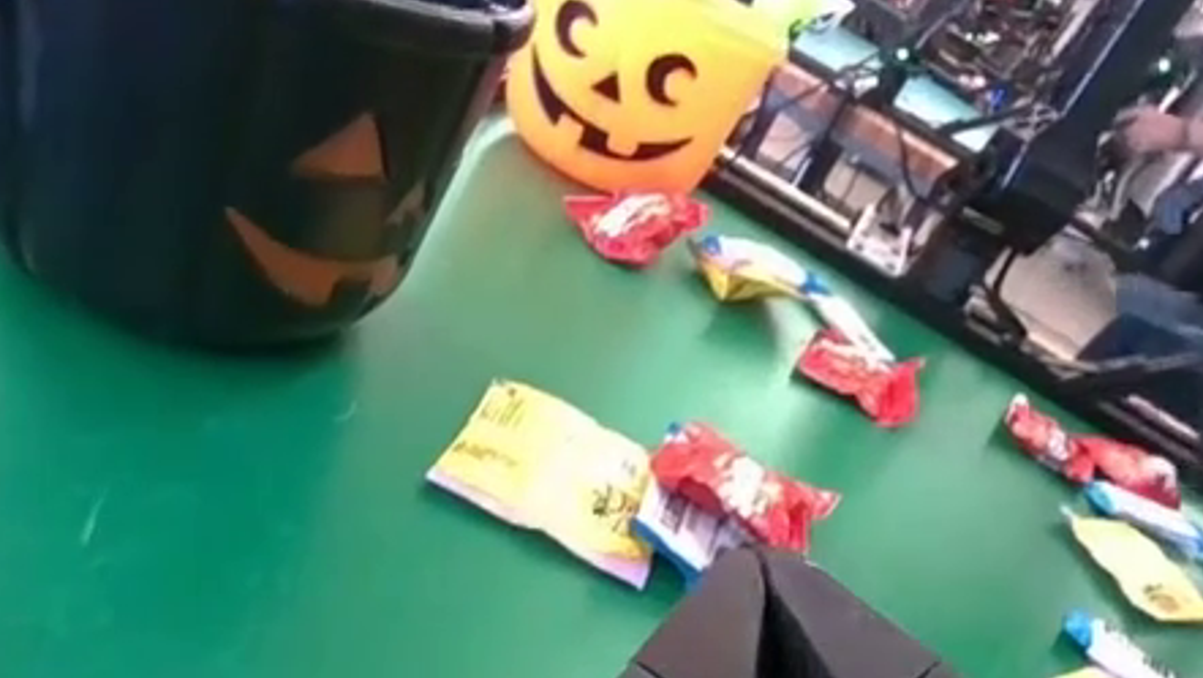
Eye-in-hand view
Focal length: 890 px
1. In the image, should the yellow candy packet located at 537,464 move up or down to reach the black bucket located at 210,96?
up
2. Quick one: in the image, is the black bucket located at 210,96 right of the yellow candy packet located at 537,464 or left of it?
left
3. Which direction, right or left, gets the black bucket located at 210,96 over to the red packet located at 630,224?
right
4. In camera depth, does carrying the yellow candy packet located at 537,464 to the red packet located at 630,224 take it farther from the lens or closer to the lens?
farther
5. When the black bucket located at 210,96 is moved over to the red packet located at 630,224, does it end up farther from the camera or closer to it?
farther
